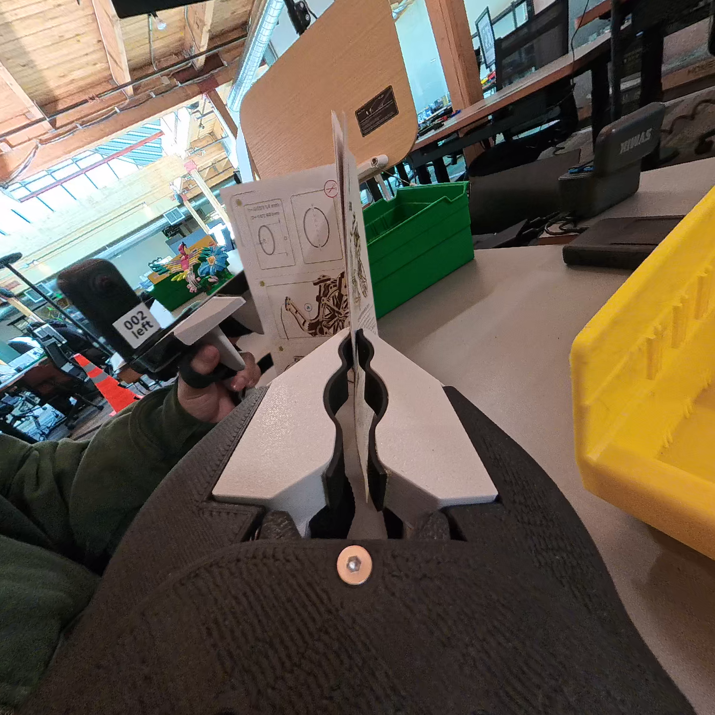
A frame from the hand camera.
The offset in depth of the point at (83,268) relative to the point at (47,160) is -409.9 centimetres.
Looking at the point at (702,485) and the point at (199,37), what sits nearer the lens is the point at (702,485).
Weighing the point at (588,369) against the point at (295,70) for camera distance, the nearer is the point at (588,369).
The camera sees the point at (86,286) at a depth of 25.5 centimetres.
